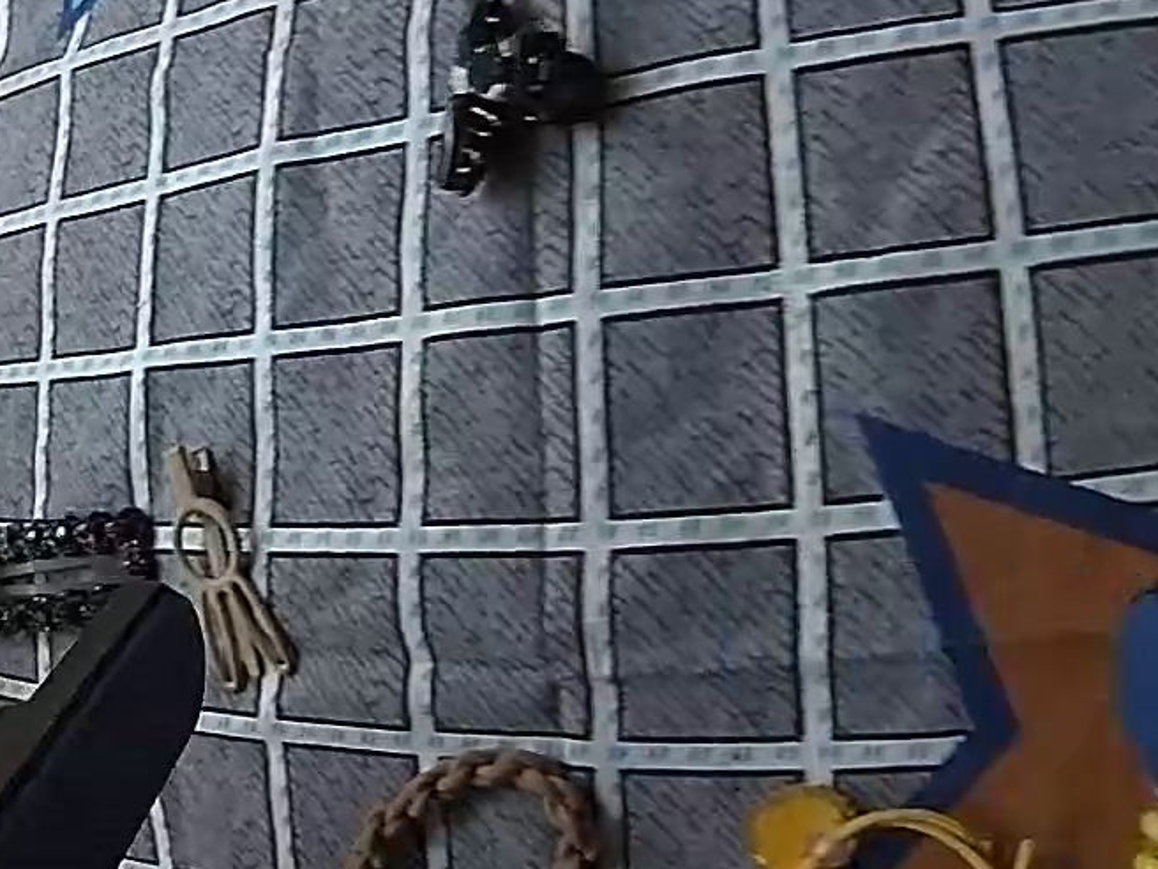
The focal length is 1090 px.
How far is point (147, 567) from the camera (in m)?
0.23
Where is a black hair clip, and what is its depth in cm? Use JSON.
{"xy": [523, 78], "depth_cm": 21.0}
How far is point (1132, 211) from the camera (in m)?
0.18
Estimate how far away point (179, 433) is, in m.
0.24
